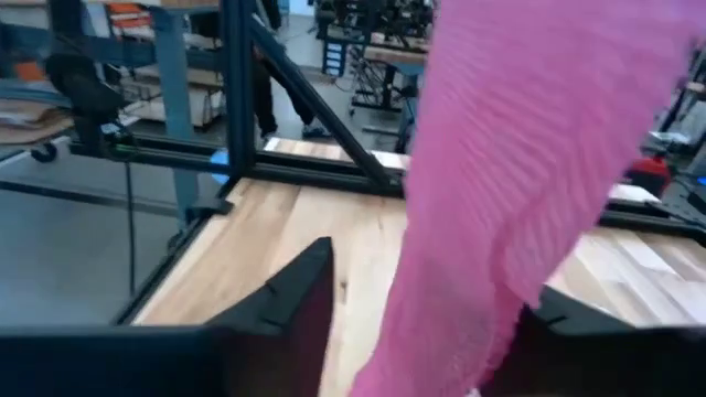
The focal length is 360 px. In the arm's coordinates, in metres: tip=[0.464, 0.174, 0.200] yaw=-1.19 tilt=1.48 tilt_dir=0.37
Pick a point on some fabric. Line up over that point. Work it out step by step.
Fabric: at (509, 44)
Spot straight below the gripper: below the image
Gap right in the image ~ 0.008 m
Gap up in the image ~ -0.028 m, after correcting for the viewing angle (in raw pixels, the point is above the landing spot)
Image right, in the arm's axes = (cos(yaw), sin(yaw)) = (cos(-1.19), sin(-1.19)) = (0.372, -0.928)
Image up, in the arm's axes = (-sin(yaw), cos(yaw)) = (0.928, 0.372)
Move = gap right * image right + gap up * image up = 0.008 * (0.372, -0.928) + (-0.028) * (0.928, 0.372) = (-0.023, -0.018) m
New position = tip + move = (0.464, 0.174) + (-0.023, -0.018) = (0.441, 0.156) m
Distance to move = sqrt((-0.023)**2 + (-0.018)**2) = 0.029 m
Lined up to begin with (within 0.02 m)? 0.029 >= 0.02, so no
